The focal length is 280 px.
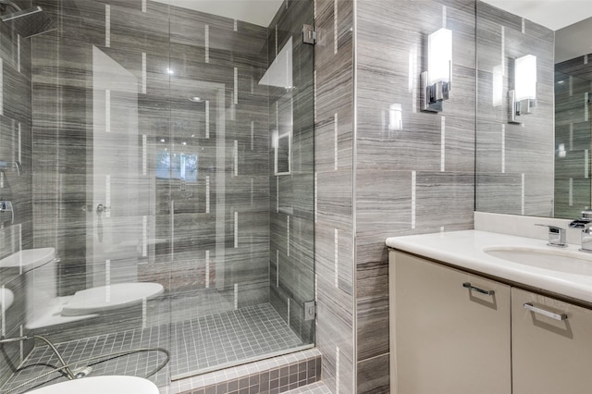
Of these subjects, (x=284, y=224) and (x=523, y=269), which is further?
(x=284, y=224)

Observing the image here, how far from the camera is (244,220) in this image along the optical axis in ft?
6.99

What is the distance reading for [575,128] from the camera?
1.16 metres

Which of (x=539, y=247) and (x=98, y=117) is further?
(x=98, y=117)

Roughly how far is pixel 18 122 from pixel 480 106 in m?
2.46

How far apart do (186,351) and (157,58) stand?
1.84m

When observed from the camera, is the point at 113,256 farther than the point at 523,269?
Yes

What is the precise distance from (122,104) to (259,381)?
70.7 inches

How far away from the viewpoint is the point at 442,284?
1.00 meters

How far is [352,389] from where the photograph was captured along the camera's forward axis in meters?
1.28

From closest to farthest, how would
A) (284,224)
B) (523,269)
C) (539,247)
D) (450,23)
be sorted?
(523,269) < (539,247) < (450,23) < (284,224)

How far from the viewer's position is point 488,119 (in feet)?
5.04

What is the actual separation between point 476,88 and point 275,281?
177cm

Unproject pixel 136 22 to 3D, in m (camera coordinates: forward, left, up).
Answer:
(1.78, 1.03, 1.12)

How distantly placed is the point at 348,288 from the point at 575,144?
114 centimetres

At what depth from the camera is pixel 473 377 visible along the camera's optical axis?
90 cm

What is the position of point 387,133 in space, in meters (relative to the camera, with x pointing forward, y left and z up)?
(1.31, -0.43, 0.30)

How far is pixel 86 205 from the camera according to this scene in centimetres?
164

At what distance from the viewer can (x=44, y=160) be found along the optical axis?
5.04 feet

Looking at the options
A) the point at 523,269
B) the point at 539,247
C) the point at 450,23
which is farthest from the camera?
the point at 450,23

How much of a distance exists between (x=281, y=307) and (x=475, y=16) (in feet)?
7.05

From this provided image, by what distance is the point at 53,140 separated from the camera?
1.56 meters

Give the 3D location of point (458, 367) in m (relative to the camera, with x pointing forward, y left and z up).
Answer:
(0.95, -0.56, -0.59)
